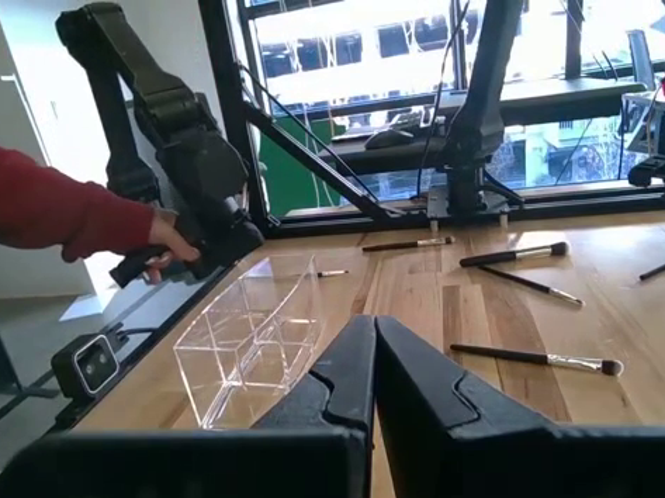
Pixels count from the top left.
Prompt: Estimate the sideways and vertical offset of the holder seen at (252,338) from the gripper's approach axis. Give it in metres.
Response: The alignment correction needed for the holder seen at (252,338) in the gripper's own frame is 0.099 metres left and 0.196 metres down.

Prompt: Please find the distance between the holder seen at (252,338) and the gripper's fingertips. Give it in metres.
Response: The holder seen at (252,338) sits 0.395 metres from the gripper's fingertips.

